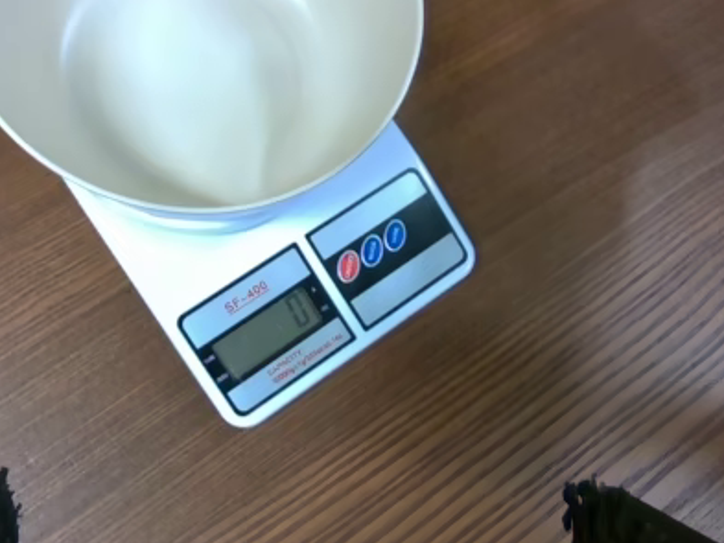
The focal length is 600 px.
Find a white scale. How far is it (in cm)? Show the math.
Position in the image: (275, 297)
Edges: (154, 312), (409, 143)
Apparent size = sqrt((409 - 154)**2 + (312 - 143)**2) = 306 px
Real size ~ 14.9 cm
Distance = focal length * real size / apparent size = 600 * 14.9 / 306 = 29.2 cm
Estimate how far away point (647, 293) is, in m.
0.34
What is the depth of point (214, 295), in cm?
27.5
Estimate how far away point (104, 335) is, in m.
0.29
